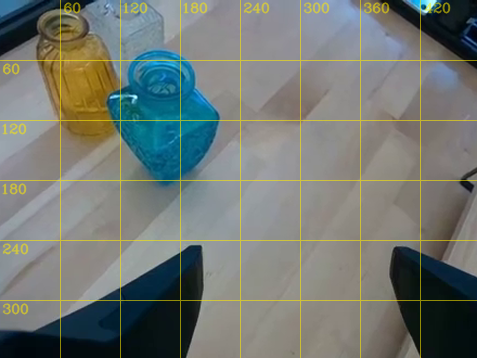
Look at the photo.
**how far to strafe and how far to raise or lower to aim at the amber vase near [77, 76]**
0.166m to the left, 0.052m up

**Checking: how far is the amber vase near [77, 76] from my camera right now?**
0.289m

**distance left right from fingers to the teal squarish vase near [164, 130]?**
0.088m to the left

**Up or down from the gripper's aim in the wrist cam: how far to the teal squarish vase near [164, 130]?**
0.012m up

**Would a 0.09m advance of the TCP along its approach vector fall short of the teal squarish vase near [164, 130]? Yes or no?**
yes

